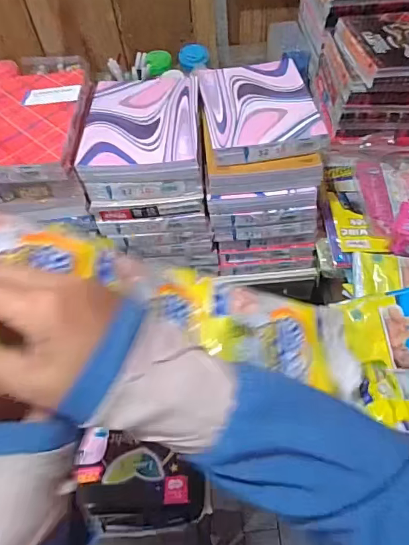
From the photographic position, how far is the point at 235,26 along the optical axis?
3.420 ft

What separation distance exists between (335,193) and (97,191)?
0.40 metres

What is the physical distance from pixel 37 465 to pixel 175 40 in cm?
103.8

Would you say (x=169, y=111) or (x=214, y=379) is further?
(x=169, y=111)

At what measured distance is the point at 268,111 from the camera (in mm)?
625

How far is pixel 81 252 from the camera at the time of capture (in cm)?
34.1

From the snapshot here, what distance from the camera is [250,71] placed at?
2.252ft

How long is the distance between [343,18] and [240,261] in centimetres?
46.6

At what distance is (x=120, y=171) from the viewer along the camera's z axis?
587 millimetres

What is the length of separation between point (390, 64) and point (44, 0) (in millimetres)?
806

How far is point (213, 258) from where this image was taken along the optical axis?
0.74 m

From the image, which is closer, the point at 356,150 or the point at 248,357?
the point at 248,357

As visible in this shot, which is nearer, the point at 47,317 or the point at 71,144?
the point at 47,317

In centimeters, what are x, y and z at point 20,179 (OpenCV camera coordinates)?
(-23.3, -12.0, 56.4)

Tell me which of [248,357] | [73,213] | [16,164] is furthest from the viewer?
[73,213]

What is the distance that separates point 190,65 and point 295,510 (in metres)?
0.93

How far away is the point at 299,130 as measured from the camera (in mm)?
589

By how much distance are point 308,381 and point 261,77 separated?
1.589ft

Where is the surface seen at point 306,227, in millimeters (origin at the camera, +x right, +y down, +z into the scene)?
(159, -72, 674)

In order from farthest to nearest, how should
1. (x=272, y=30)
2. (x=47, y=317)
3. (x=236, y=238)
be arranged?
(x=272, y=30), (x=236, y=238), (x=47, y=317)

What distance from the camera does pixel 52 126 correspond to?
22.93 inches

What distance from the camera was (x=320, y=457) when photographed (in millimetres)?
252

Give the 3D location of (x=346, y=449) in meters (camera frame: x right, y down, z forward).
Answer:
(0.081, 0.100, 0.256)
